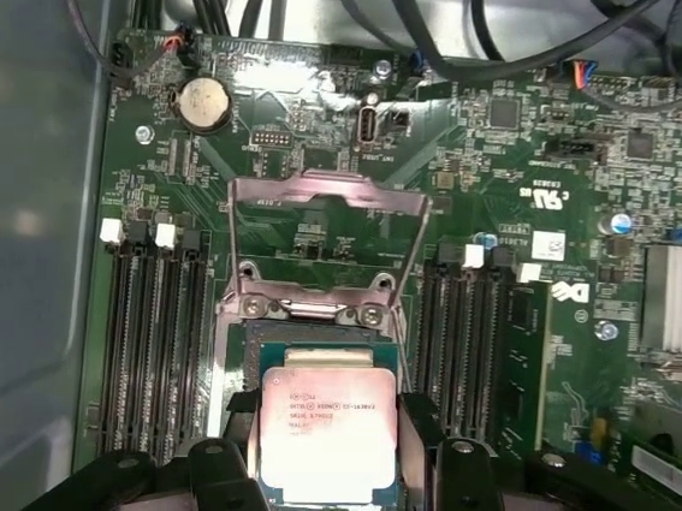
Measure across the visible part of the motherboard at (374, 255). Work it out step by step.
Physical size: about 22.8 cm
Edge pixels: (97, 251), (646, 259)
Apparent size = sqrt((646 - 97)^2 + (259 - 251)^2) = 549 px
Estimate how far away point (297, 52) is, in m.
0.20
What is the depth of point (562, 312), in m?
0.20
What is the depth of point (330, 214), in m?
0.20
